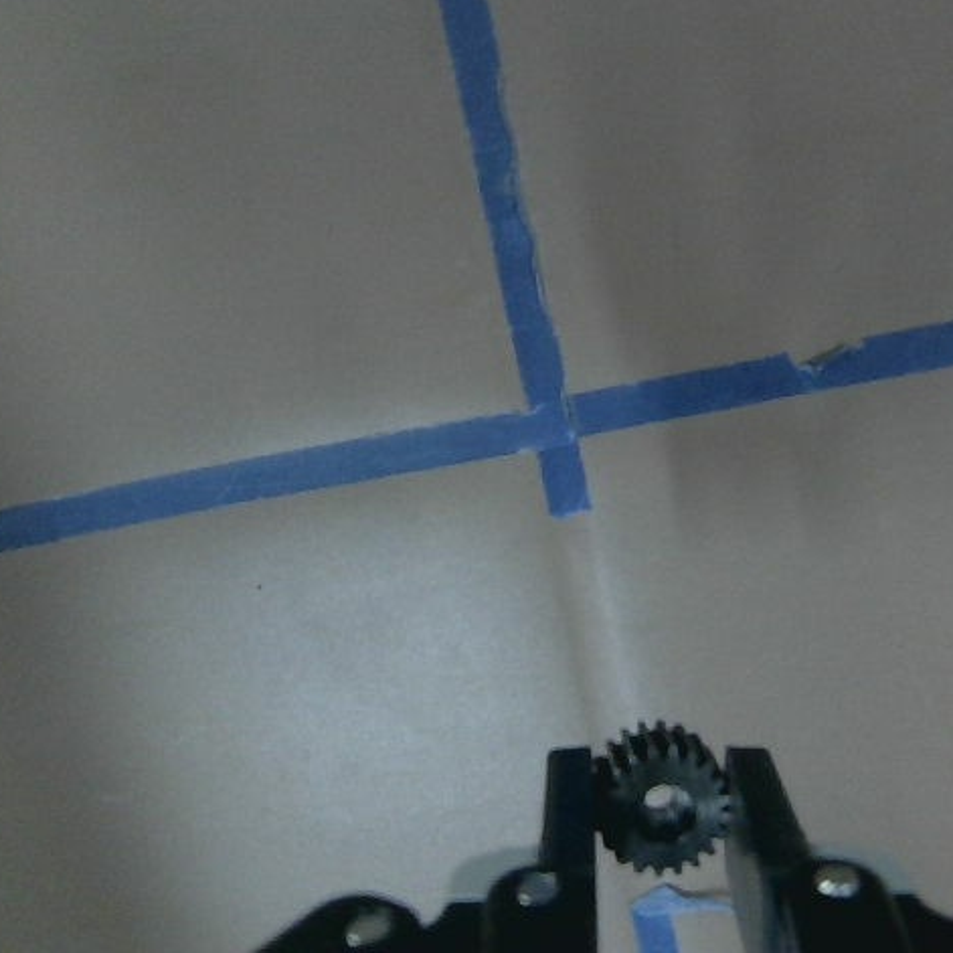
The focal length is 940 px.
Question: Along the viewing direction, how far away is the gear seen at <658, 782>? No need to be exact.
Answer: 14 centimeters

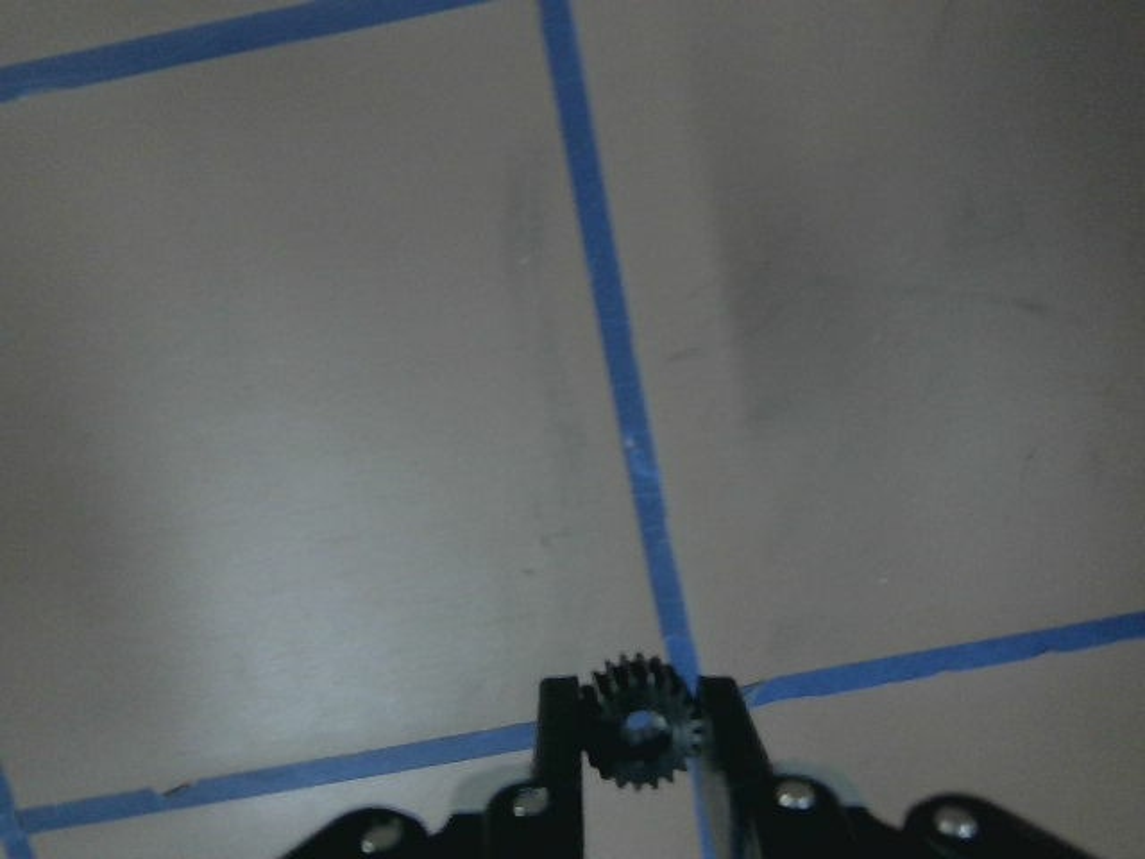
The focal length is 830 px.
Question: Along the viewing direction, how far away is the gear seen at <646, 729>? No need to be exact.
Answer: 14 centimeters

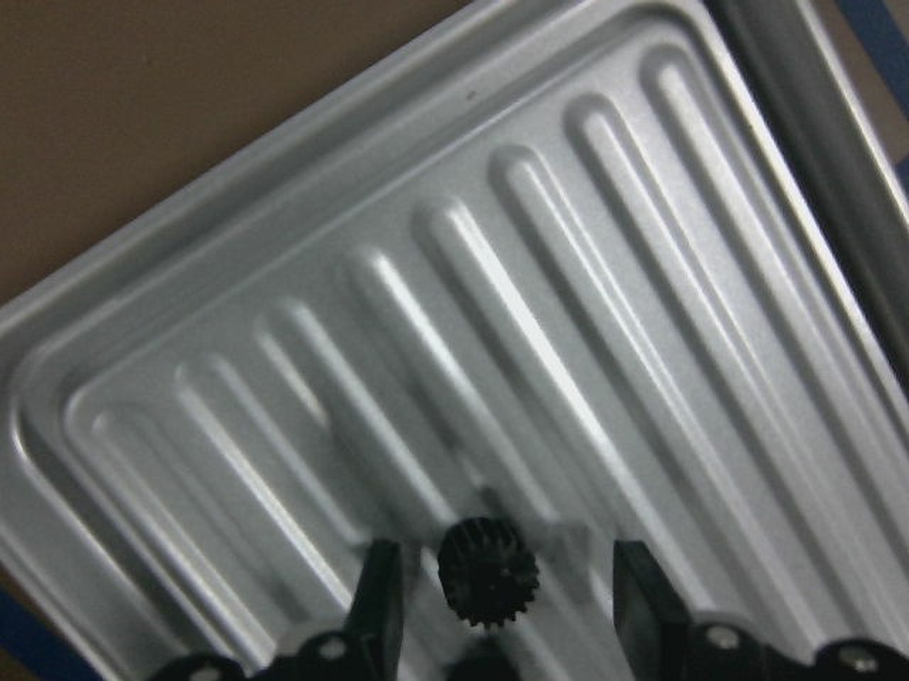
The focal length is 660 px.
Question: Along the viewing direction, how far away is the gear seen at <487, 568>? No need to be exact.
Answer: 14 centimeters

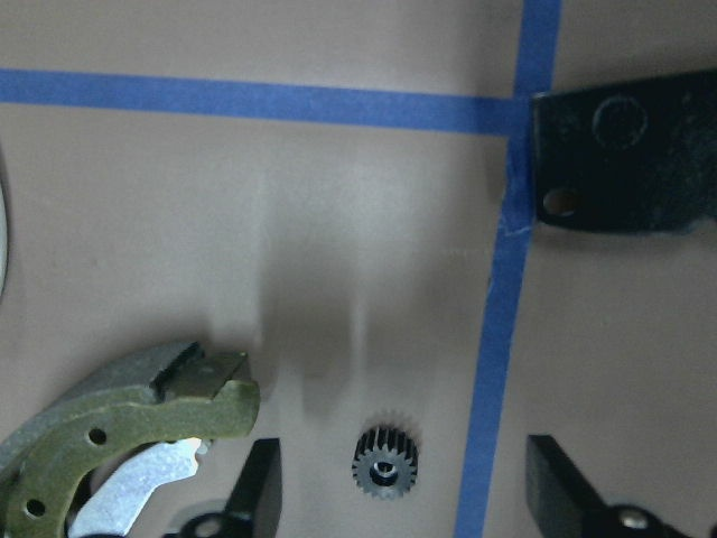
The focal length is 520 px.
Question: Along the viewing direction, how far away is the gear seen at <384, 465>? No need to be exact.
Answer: 17 centimeters

